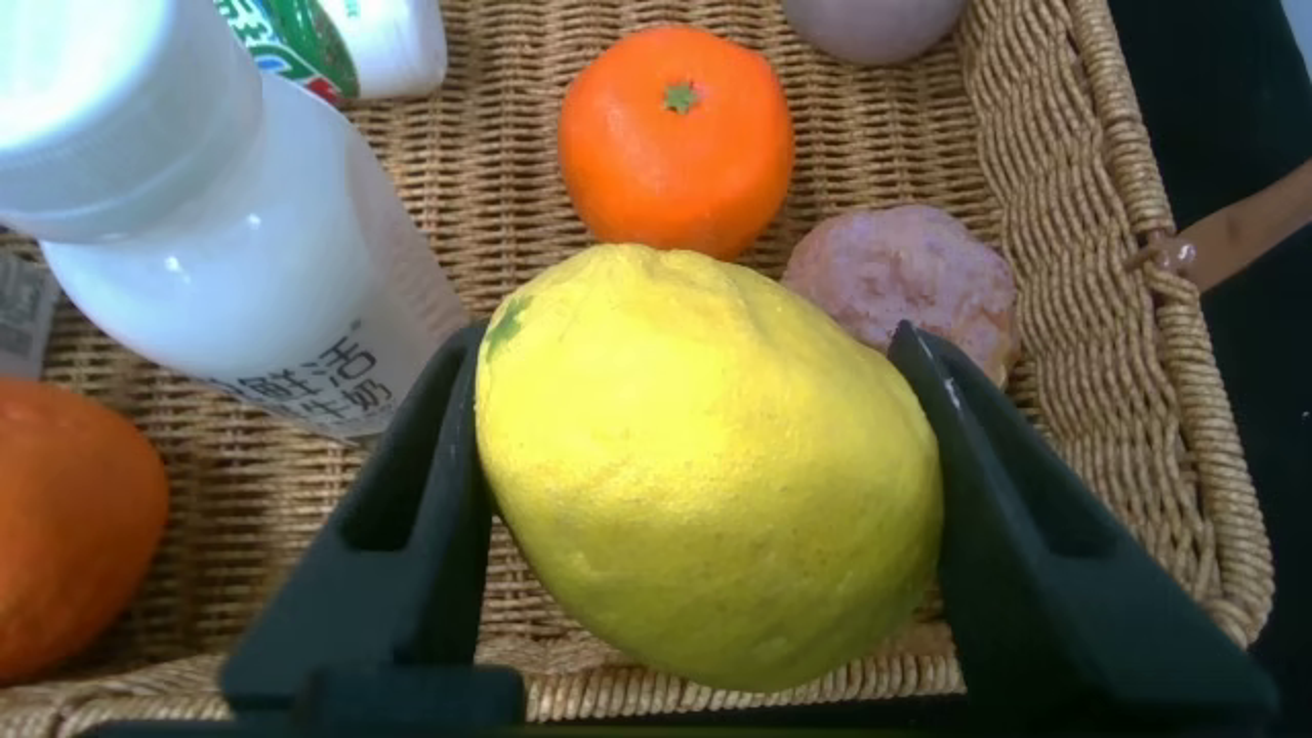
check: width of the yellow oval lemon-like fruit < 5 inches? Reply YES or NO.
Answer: YES.
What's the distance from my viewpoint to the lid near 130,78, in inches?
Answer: 3.0 inches.
